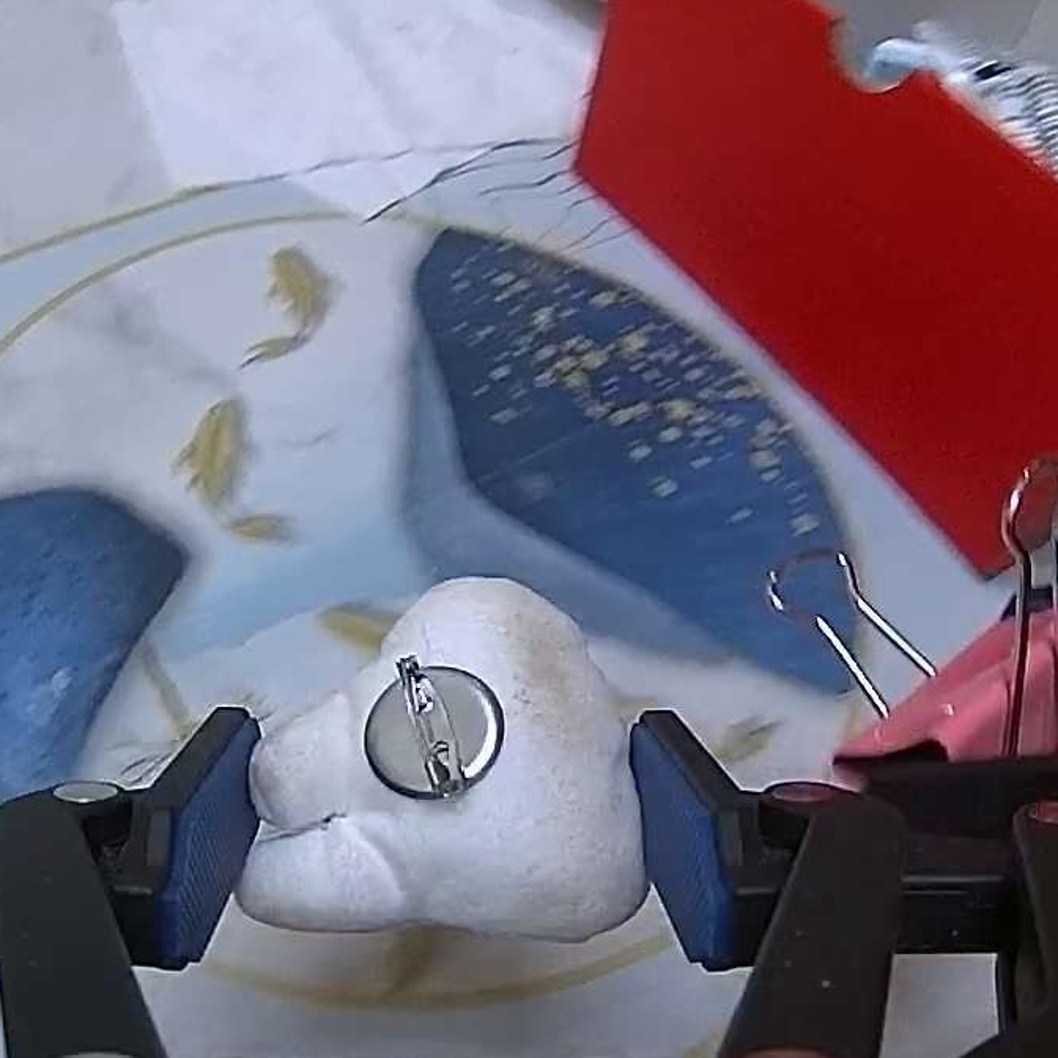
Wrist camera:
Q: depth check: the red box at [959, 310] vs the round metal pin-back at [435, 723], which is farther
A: the red box
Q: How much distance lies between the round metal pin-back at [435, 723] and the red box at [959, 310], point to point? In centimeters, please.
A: 20.6 centimeters
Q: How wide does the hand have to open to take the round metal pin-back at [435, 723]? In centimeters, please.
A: 1.7 centimeters
